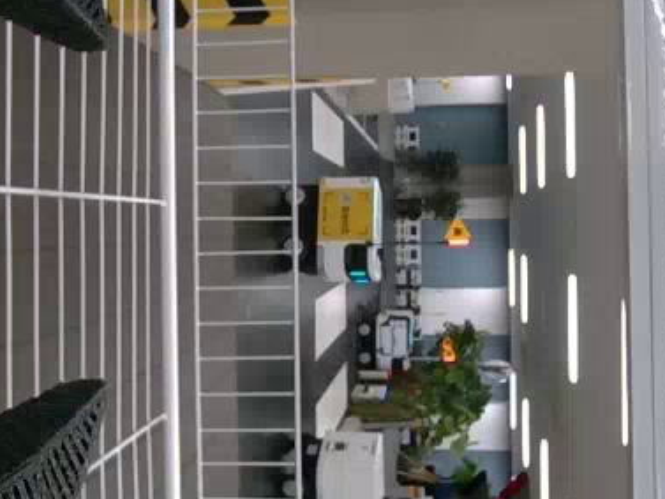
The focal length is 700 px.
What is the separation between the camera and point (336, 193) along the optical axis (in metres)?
4.86

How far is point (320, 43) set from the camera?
1.82 m

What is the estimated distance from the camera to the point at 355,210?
4804mm

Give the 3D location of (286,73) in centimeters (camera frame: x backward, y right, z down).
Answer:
(-218.1, -14.3, -55.9)

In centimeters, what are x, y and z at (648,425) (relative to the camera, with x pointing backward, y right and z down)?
(-49.0, 22.7, 12.7)

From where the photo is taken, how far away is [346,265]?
189.82 inches

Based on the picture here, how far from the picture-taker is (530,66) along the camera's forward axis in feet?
6.90

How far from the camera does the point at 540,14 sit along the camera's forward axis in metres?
1.59

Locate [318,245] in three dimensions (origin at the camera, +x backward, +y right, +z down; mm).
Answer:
(-4897, -93, -29)

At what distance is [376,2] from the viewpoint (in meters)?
1.52

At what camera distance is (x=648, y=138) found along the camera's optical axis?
0.48 m

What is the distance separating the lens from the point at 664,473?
490mm
